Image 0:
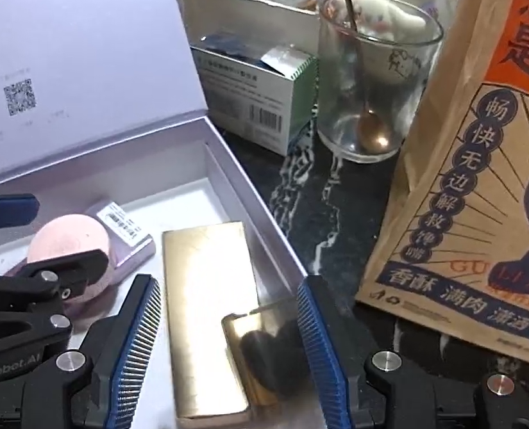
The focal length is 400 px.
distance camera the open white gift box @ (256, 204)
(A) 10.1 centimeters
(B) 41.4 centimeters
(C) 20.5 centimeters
C
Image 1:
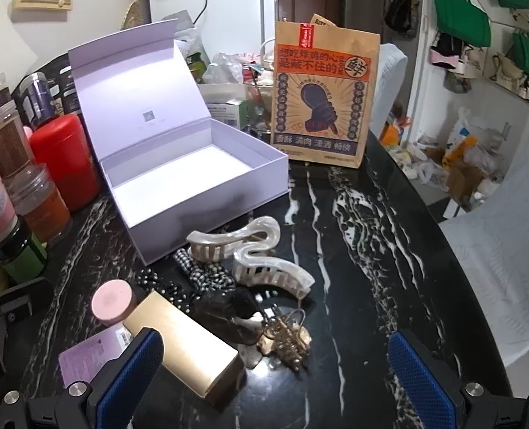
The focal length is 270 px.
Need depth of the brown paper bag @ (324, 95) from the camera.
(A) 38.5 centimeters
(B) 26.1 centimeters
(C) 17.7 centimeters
A
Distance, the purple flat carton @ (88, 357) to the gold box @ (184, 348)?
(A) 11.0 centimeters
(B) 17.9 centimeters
A
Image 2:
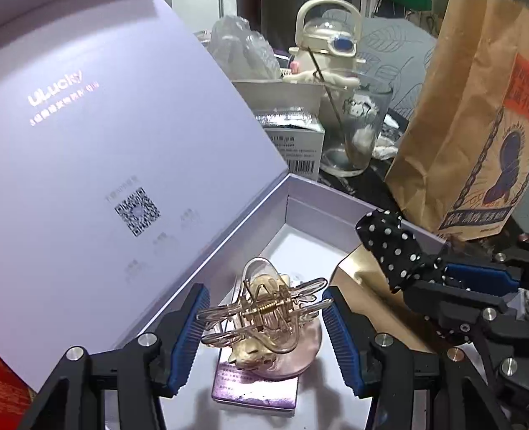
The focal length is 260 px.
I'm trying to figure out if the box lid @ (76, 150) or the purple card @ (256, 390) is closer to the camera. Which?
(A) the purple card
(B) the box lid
B
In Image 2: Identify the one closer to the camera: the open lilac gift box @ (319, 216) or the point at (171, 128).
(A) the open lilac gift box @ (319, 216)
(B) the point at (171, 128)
B
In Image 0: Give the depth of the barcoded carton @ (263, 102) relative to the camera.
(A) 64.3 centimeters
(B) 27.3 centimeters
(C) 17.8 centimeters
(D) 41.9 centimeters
B
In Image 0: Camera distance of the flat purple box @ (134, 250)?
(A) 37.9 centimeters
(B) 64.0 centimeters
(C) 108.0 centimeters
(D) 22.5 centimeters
D
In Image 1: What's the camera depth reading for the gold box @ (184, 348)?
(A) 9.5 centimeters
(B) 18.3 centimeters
B
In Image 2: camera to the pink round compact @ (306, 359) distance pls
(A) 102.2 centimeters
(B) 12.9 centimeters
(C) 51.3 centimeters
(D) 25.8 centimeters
B
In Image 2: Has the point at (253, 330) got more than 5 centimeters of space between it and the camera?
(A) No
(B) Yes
B
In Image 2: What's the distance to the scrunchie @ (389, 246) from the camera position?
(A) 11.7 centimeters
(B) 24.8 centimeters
A
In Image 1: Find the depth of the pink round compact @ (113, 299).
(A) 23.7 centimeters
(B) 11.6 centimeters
A
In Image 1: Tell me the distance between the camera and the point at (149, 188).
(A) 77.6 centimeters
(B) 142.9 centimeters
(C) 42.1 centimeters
C
